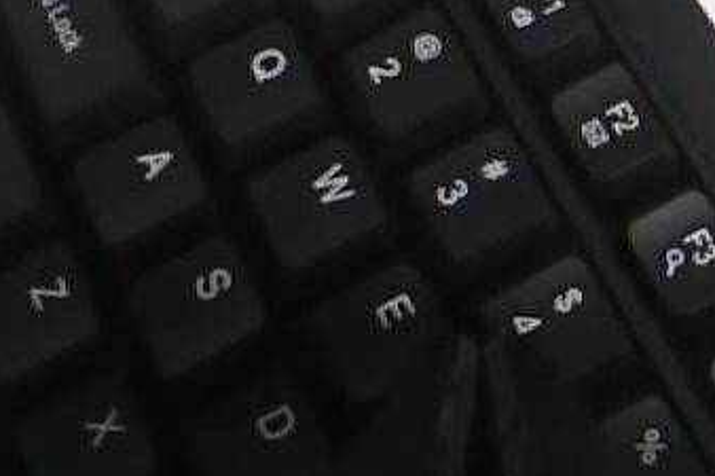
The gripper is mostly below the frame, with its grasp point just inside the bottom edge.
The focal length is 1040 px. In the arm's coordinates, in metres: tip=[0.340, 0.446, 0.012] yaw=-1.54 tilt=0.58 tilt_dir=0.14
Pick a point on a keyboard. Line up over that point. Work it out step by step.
Keyboard: at (343, 79)
Going straight down, the gripper lands at: (480, 464)
Offset right in the picture ≈ -0.019 m
Offset up in the picture ≈ 0.049 m
Picture right, in the arm's axes = (cos(yaw), sin(yaw)) = (cos(-1.54), sin(-1.54)) = (0.031, -1.000)
Picture up, in the arm's axes = (-sin(yaw), cos(yaw)) = (1.000, 0.031)
Move = offset right × picture right + offset up × picture up = -0.019 × (0.031, -1.000) + 0.049 × (1.000, 0.031) = (0.048, 0.021) m
New position = tip + move = (0.340, 0.446) + (0.048, 0.021) = (0.388, 0.467) m
Length of the move = √(0.048² + 0.021²) = 0.052 m
Lined up already (within 0.02 m)? 0.052 ≥ 0.02, so no
